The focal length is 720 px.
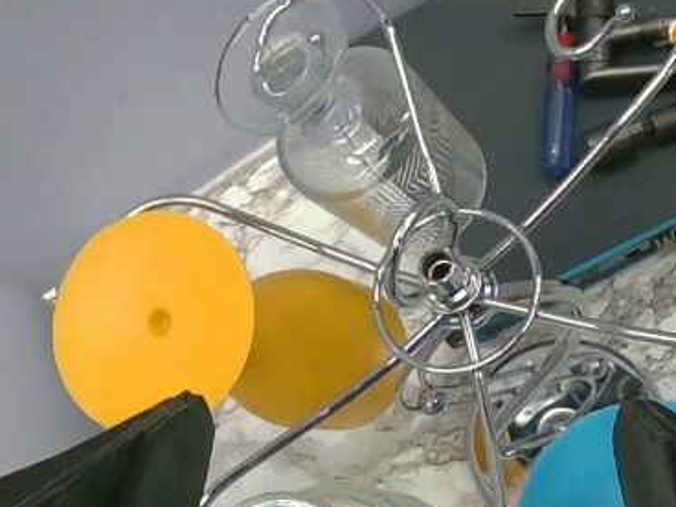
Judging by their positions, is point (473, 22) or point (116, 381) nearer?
point (116, 381)

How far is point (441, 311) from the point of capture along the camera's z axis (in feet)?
0.719

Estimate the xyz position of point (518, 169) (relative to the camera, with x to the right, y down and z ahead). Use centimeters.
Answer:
(13.8, -6.4, 54.5)

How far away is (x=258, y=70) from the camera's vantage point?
10.55 inches

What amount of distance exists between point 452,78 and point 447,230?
0.419m

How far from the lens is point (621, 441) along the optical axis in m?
0.136

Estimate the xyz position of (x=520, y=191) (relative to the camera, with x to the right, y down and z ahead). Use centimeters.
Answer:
(13.8, -4.7, 53.8)

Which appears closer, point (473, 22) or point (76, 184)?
point (473, 22)

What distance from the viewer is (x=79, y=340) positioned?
10.15 inches

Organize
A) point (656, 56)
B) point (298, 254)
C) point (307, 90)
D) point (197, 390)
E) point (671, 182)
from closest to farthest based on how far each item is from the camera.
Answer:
point (197, 390) → point (307, 90) → point (671, 182) → point (656, 56) → point (298, 254)

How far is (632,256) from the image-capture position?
20.37 inches

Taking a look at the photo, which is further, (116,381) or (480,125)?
(480,125)

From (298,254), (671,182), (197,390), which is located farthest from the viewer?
(298,254)

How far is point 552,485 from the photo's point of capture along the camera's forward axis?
0.178 metres

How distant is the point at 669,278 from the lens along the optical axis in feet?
1.677

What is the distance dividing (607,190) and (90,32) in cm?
39.6

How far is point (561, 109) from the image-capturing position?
0.533m

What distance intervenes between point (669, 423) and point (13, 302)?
0.710 m

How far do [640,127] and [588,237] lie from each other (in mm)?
85

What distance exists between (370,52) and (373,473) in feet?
1.197

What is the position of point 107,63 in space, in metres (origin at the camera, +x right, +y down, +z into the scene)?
(-0.174, -0.144, 0.598)

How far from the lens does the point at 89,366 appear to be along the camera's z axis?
255 millimetres

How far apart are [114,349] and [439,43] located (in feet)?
1.486
